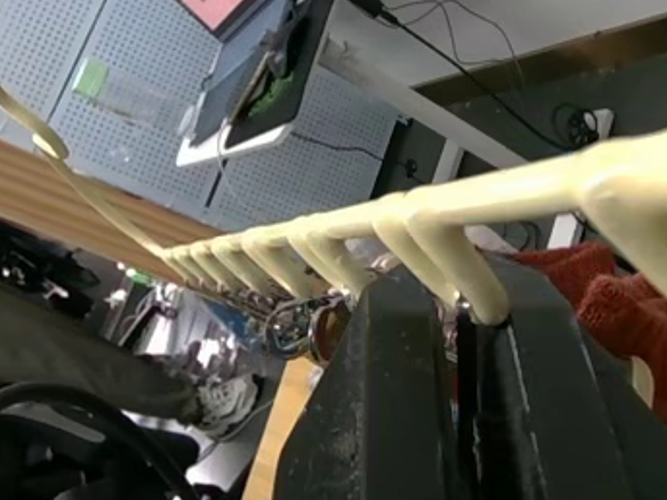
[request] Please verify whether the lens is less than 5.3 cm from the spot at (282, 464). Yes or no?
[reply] no
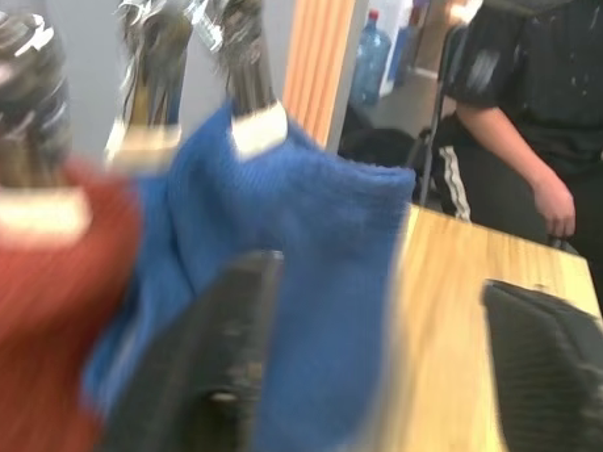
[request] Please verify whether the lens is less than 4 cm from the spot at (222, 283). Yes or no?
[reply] no
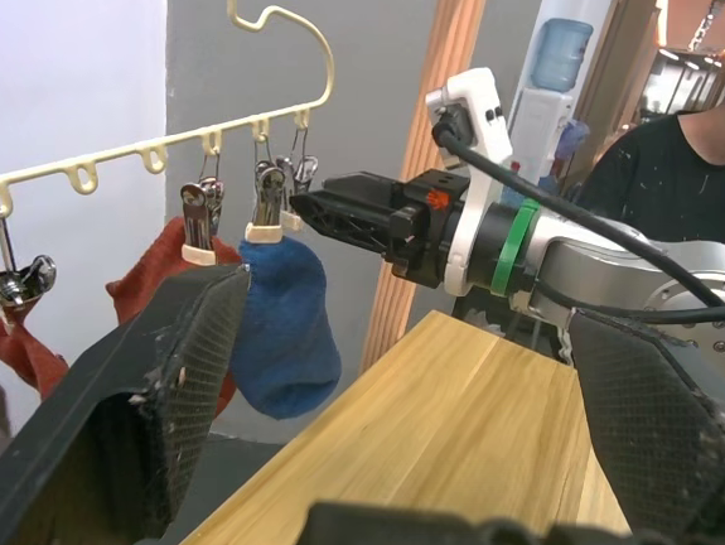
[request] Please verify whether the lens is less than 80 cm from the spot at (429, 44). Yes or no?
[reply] yes
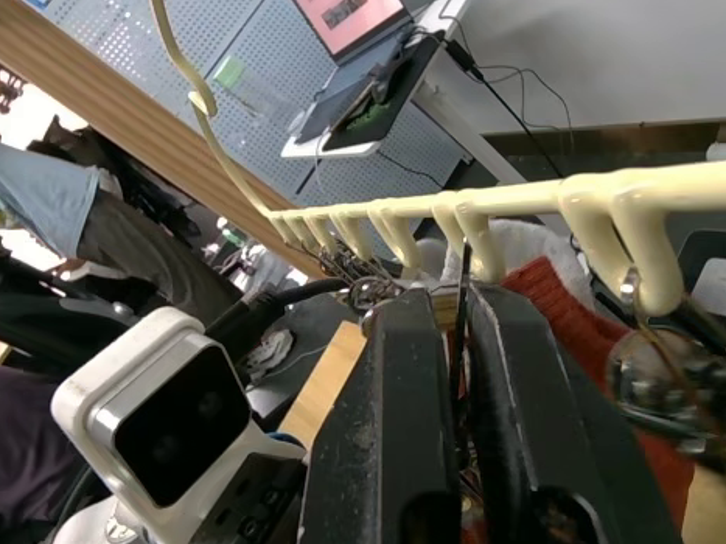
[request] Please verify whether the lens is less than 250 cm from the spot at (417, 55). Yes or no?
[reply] yes
